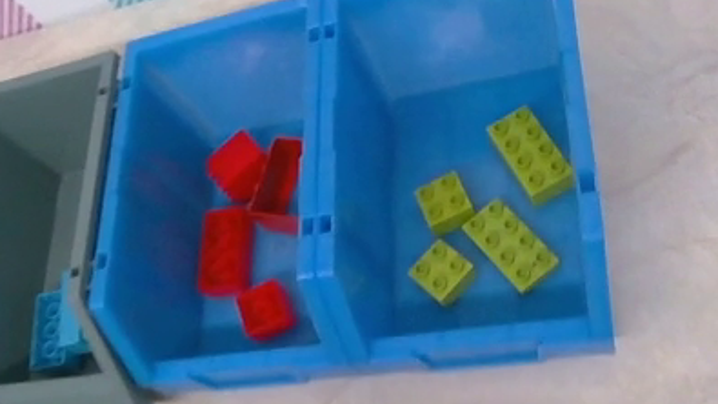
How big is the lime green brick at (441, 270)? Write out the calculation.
Real span ≈ 3.6 cm
Edges: (424, 253), (462, 292)
Span in pixels = √((462 − 424)² + (292 − 253)²) = 54 px
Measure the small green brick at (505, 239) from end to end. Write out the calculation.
Real span ≈ 6.2 cm
Edges: (479, 211), (541, 278)
Span in pixels = √((541 − 479)² + (278 − 211)²) = 91 px
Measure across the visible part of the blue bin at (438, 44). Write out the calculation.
Real span ≈ 15.1 cm
Edges: (317, 169), (590, 139)
Span in pixels = √((590 − 317)² + (169 − 139)²) = 275 px
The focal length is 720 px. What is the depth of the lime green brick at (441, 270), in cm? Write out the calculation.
Depth = focal length × real span ÷ span in pixels = 720 × 3.6 ÷ 54 = 48.0 cm
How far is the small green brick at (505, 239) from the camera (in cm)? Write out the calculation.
Depth = focal length × real span ÷ span in pixels = 720 × 6.2 ÷ 91 = 49.1 cm
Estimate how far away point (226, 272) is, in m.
0.523
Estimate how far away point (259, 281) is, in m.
0.534
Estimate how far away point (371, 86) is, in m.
0.501
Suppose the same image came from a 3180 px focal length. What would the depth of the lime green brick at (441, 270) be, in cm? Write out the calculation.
Depth = focal length × real span ÷ span in pixels = 3180 × 3.6 ÷ 54 = 212.0 cm
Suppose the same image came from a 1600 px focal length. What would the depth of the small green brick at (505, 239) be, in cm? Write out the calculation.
Depth = focal length × real span ÷ span in pixels = 1600 × 6.2 ÷ 91 = 109.0 cm
